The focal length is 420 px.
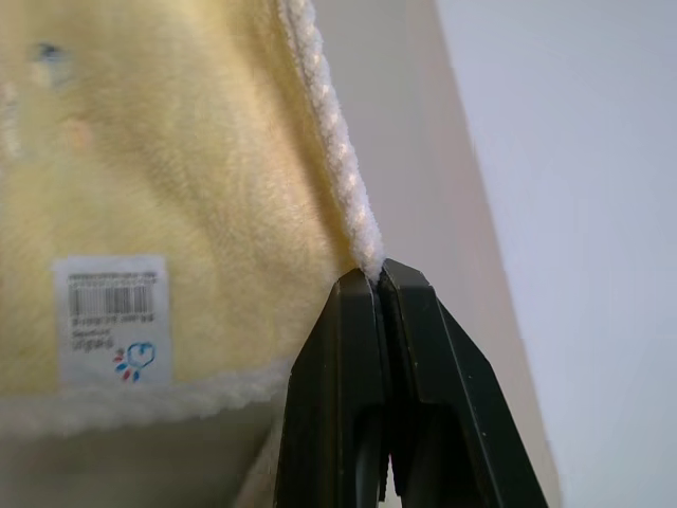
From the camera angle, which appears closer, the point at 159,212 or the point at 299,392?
the point at 299,392

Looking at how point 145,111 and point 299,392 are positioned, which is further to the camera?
point 145,111

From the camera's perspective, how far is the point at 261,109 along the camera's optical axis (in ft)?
0.341

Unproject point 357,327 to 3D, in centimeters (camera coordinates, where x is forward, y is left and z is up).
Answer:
(6.9, -0.4, -1.2)

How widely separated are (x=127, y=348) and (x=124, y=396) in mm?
10

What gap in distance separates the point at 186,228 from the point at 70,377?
4.0cm

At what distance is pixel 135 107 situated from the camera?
0.098m

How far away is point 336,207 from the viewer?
0.095 metres

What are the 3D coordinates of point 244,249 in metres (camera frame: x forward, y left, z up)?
(0.098, 0.021, 0.001)

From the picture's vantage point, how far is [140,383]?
86 mm

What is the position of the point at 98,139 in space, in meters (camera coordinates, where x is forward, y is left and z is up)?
(0.094, 0.053, 0.026)

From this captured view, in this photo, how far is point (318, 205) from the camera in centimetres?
9.9

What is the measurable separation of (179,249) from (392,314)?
0.172 ft

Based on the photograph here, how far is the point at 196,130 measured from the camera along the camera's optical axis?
0.326 feet

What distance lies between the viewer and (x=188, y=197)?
0.318 feet

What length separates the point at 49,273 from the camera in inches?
3.53

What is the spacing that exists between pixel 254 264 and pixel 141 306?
1.06 inches

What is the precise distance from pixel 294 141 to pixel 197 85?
2.8 cm

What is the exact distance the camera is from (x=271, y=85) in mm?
104
